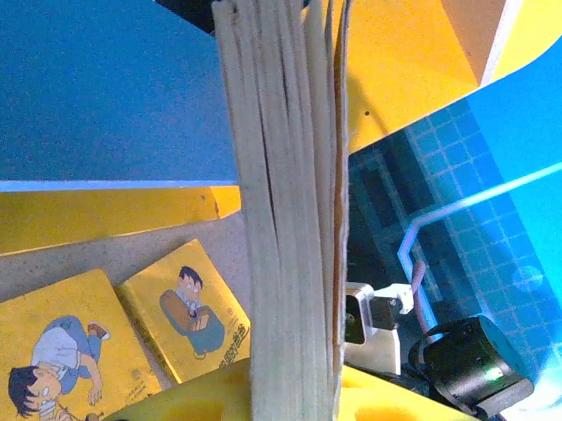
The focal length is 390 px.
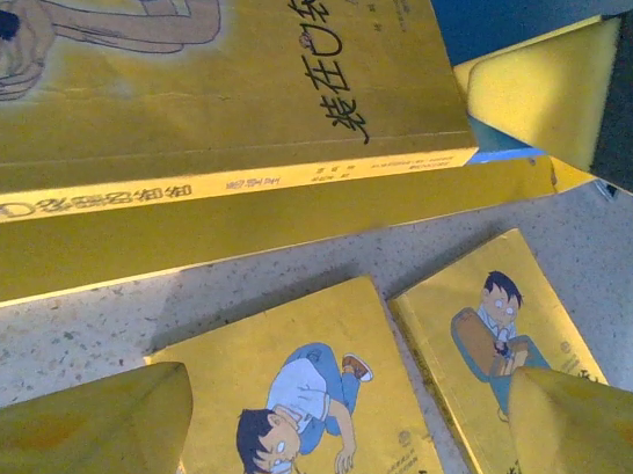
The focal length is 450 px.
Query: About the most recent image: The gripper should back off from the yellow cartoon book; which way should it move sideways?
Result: Left.
